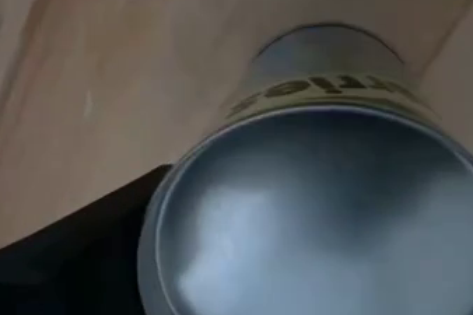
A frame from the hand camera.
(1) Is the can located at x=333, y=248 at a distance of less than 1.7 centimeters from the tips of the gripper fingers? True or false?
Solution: False
